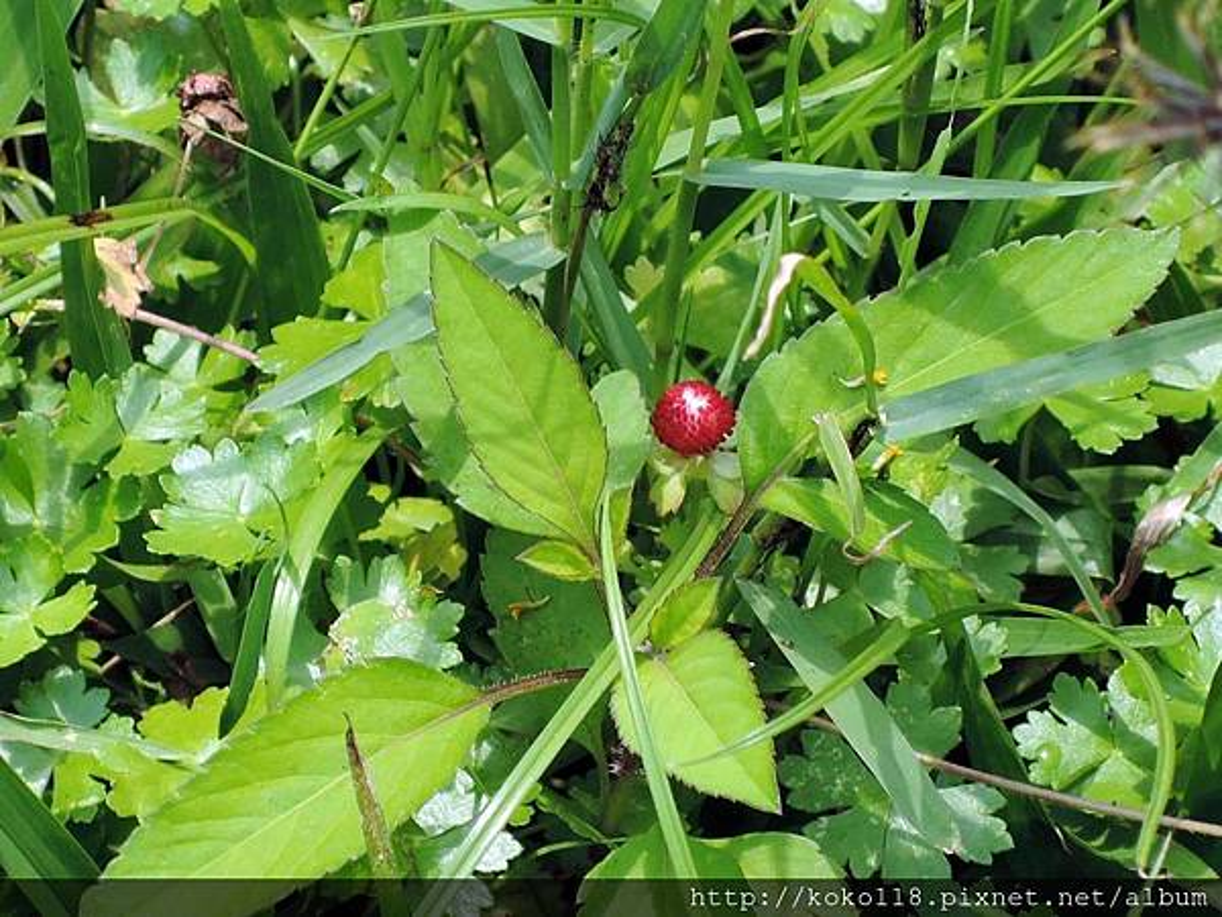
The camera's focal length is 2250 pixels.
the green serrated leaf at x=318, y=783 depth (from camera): 30.8 cm
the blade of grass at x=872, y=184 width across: 0.4 cm
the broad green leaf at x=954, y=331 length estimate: 6.9 cm
